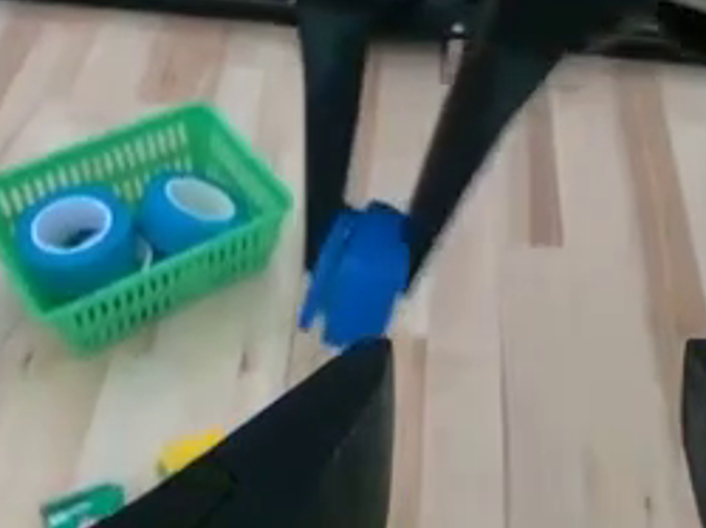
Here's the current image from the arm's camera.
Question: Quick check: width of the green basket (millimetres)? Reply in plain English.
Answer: 150 mm

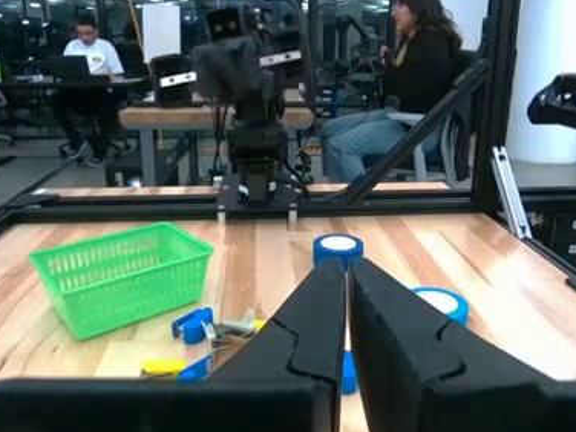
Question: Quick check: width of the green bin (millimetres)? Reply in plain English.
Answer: 143 mm

